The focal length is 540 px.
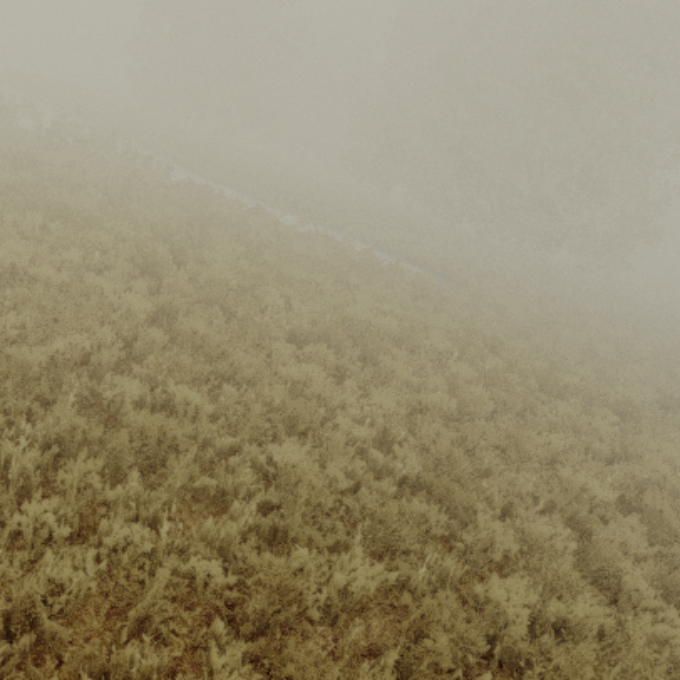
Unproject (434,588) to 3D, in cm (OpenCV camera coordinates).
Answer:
(84, 230, 502)

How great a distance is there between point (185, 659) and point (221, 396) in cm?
322

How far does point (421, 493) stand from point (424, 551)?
1.18 m

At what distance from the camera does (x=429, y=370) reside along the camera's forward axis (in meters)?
10.0

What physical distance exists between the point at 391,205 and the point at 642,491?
34006mm

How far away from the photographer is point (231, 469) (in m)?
5.37

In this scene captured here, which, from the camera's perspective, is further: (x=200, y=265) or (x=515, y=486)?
(x=200, y=265)

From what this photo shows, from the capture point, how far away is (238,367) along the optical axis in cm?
714

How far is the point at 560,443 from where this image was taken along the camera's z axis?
8.29 metres

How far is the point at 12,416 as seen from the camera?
4.47 meters

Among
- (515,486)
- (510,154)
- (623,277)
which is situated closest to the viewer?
(515,486)

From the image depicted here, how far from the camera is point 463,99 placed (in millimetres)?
33080

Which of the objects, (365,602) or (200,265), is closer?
(365,602)

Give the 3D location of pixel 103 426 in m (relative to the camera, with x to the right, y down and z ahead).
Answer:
(-2.48, 0.91, 5.29)

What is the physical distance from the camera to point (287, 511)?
16.1 ft

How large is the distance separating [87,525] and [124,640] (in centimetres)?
132

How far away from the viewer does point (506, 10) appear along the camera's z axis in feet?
104

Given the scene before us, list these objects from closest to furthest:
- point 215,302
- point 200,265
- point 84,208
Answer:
point 215,302
point 200,265
point 84,208

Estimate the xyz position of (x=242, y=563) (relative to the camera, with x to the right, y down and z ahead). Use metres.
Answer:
(-0.78, 1.75, 4.06)

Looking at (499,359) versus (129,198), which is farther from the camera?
(129,198)

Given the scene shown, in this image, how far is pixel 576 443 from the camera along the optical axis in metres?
8.78
